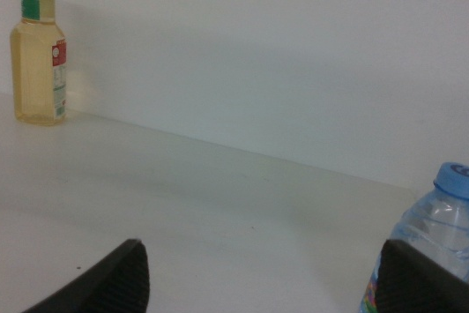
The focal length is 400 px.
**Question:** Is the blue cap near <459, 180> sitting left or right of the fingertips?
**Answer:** Right

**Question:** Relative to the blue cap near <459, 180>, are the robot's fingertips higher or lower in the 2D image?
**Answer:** Lower

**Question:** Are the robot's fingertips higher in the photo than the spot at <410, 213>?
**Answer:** No

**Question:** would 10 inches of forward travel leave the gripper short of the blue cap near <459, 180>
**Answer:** No

